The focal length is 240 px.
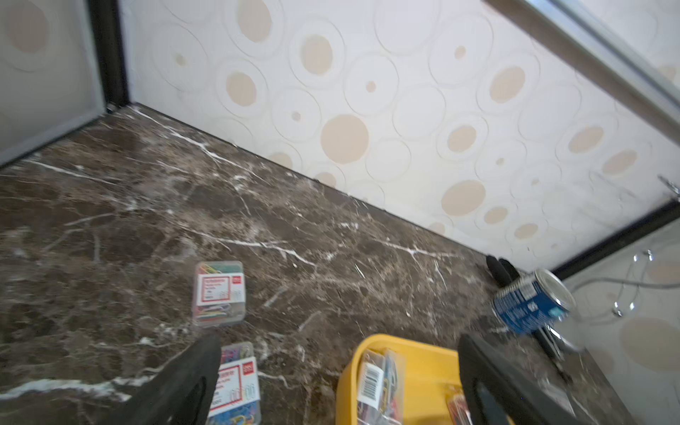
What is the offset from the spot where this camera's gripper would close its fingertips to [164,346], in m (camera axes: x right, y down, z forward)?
(-0.173, 0.076, 0.142)

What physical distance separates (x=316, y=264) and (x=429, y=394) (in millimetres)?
228

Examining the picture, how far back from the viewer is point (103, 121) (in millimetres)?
385

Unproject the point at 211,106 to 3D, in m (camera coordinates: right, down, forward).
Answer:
(-0.255, -0.200, 0.482)

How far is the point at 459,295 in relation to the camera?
0.497m

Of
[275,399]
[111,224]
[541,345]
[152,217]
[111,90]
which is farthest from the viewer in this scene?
[541,345]

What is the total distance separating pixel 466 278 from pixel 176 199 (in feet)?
1.952

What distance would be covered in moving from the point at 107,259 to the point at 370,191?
486 millimetres

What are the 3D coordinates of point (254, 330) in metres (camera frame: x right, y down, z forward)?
(-0.098, 0.132, 0.282)

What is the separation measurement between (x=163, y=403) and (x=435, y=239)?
2.010ft

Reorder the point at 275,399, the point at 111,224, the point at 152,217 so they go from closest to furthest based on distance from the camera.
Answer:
the point at 275,399
the point at 111,224
the point at 152,217

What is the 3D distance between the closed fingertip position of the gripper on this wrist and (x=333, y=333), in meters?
0.251

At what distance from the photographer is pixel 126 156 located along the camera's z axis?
362 mm

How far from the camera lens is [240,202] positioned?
1.321 feet

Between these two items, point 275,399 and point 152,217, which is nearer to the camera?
point 275,399

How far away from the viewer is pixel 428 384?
12.94 inches

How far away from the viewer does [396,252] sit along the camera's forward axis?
1.635 feet

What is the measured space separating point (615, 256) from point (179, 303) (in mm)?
1007

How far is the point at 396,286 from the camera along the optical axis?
17.14 inches

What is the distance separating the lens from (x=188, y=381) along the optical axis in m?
0.075

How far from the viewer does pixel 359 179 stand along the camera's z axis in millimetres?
577

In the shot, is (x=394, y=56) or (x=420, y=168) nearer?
(x=394, y=56)

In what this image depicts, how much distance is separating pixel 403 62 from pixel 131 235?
1.593 feet

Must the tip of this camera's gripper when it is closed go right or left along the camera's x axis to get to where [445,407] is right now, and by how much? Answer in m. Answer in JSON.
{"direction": "right", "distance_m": 0.145}

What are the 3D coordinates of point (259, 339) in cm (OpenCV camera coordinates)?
(-9.1, 14.0, 27.9)

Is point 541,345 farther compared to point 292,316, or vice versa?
point 541,345

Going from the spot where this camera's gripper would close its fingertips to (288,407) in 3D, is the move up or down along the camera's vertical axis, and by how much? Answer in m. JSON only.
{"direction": "down", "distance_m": 0.141}
